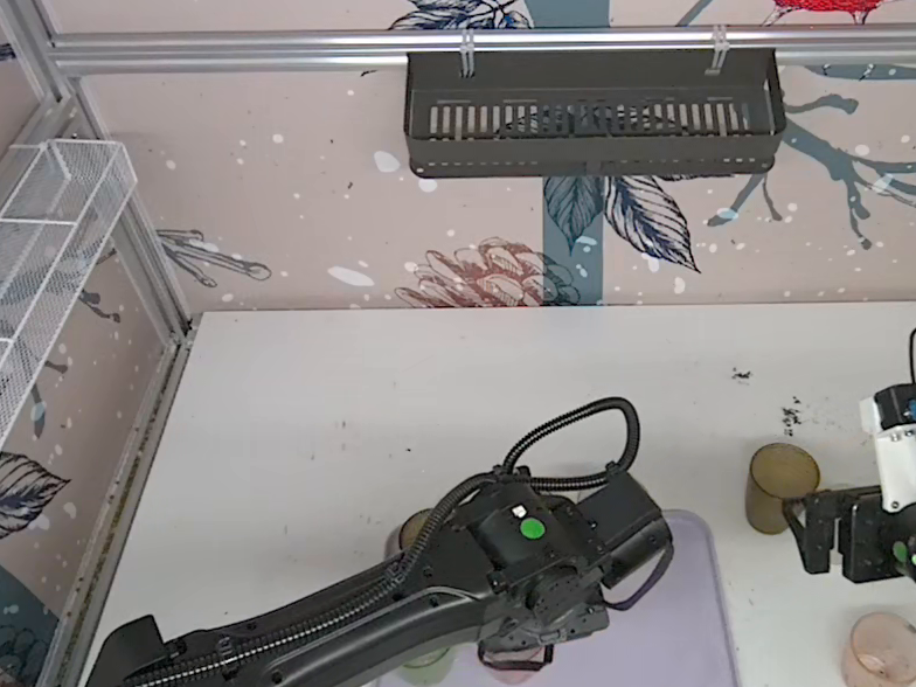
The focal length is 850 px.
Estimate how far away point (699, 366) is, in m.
1.174
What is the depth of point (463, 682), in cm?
88.5
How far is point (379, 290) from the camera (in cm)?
123.9
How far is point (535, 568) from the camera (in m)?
0.509
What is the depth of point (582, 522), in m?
0.589
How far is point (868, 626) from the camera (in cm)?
84.8
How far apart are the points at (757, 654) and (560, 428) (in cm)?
39.5
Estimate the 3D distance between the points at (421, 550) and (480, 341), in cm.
72.0
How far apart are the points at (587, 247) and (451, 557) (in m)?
0.759
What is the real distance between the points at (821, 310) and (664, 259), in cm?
25.0
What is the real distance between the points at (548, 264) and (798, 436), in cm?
41.8
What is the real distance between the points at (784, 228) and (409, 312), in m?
0.547
